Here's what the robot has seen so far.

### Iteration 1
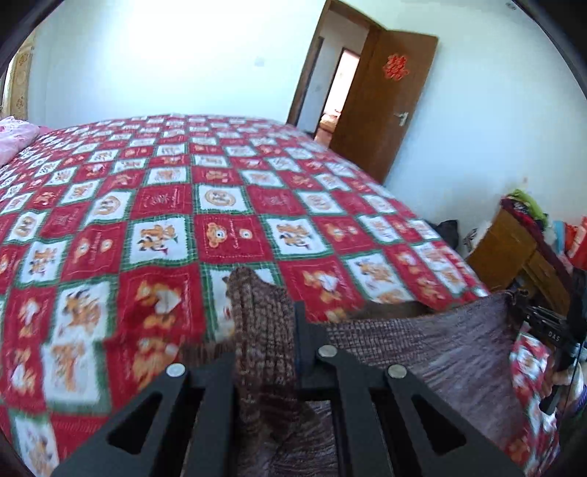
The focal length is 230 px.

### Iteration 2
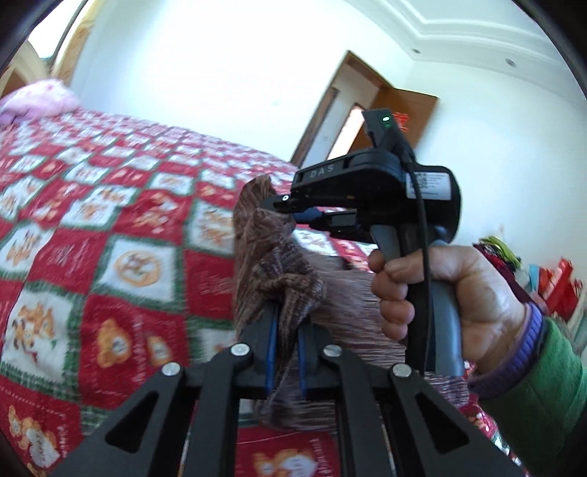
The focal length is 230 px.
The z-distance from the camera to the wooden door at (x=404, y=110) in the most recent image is 1.98m.
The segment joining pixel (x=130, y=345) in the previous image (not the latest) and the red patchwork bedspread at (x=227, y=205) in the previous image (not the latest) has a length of 0.25m.
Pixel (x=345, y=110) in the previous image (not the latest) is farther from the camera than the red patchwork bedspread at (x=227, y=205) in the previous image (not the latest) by 1.97m.
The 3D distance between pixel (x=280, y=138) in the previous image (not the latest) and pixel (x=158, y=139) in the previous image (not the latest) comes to 0.42m.
